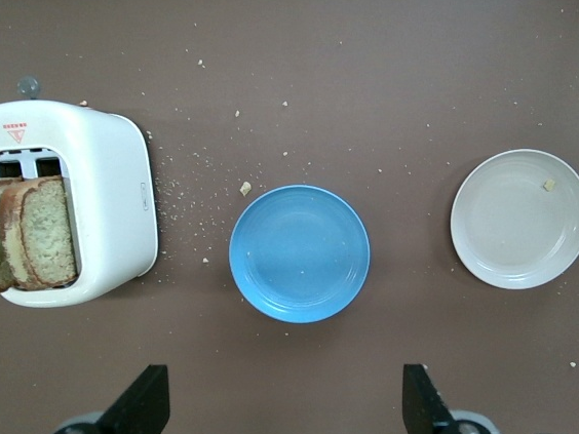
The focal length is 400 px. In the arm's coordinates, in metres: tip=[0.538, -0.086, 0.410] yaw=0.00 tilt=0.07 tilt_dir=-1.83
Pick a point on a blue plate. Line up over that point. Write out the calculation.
Blue plate: at (299, 248)
Where the gripper would land: (310, 223)
Gap right in the image ≈ -0.017 m
Gap up in the image ≈ -0.037 m
Image right, in the arm's axes = (cos(yaw), sin(yaw)) = (cos(0.00), sin(0.00)) = (1.000, 0.000)
Image up, in the arm's axes = (-sin(yaw), cos(yaw)) = (0.000, 1.000)
Move = gap right × image right + gap up × image up = -0.017 × (1.000, 0.000) + (-0.037) × (0.000, 1.000) = (-0.017, -0.037) m
Target = tip + move = (0.538, -0.086) + (-0.017, -0.037) = (0.521, -0.123) m
Length of the move = √((-0.017)² + (-0.037)²) = 0.041 m
Lined up before the move (within 0.02 m)? 0.041 ≥ 0.02, so no
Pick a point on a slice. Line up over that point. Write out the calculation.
Slice: at (34, 219)
Where the gripper would land: (310, 223)
Gap right in the image ≈ -0.256 m
Gap up in the image ≈ 0.039 m
Image right, in the arm's axes = (cos(yaw), sin(yaw)) = (cos(0.00), sin(0.00)) = (1.000, 0.000)
Image up, in the arm's axes = (-sin(yaw), cos(yaw)) = (0.000, 1.000)
Move = gap right × image right + gap up × image up = -0.256 × (1.000, 0.000) + 0.039 × (0.000, 1.000) = (-0.256, 0.039) m
Target = tip + move = (0.538, -0.086) + (-0.256, 0.039) = (0.282, -0.047) m
Length of the move = √((-0.256)² + 0.039²) = 0.259 m
Lined up before the move (within 0.02 m)? 0.259 ≥ 0.02, so no
